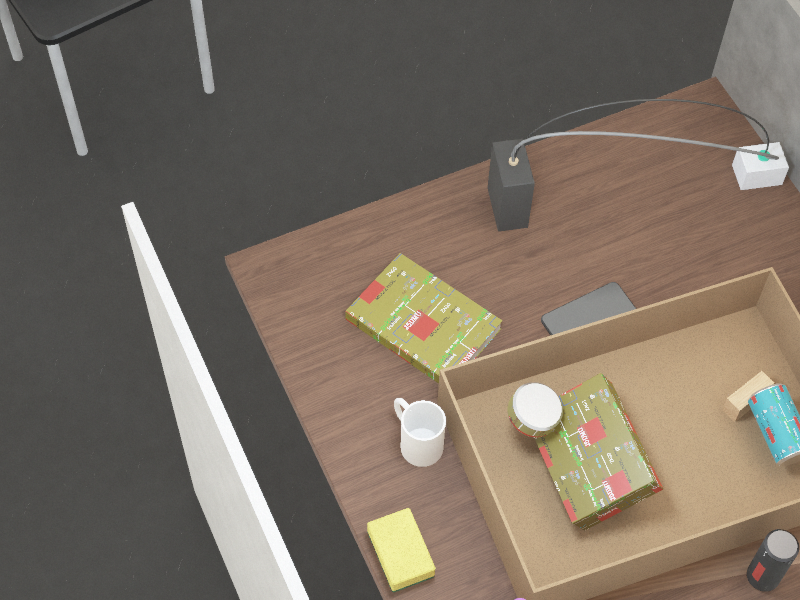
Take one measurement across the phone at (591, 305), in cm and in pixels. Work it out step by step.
Physical span ≈ 15.9 cm
Edge pixels: (541, 321), (625, 295)
Span in pixels = sqrt((625 - 541)^2 + (321 - 295)^2) = 88 px
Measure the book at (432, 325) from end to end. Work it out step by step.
Physical span ≈ 22.9 cm
Edge pixels: (371, 284), (477, 356)
Span in pixels = sqrt((477 - 371)^2 + (356 - 284)^2) = 128 px
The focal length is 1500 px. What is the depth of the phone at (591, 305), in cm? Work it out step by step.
Depth = focal length * physical span / span in pixels = 1500 * 15.9 / 88 = 271.0 cm
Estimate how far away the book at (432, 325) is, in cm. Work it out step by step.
Depth = focal length * physical span / span in pixels = 1500 * 22.9 / 128 = 268.4 cm
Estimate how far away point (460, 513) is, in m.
2.417
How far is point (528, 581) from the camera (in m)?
2.234
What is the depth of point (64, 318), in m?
3.640
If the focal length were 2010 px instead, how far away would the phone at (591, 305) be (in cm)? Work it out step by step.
Depth = focal length * physical span / span in pixels = 2010 * 15.9 / 88 = 363.2 cm
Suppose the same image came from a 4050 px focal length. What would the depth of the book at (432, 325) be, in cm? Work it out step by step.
Depth = focal length * physical span / span in pixels = 4050 * 22.9 / 128 = 724.6 cm
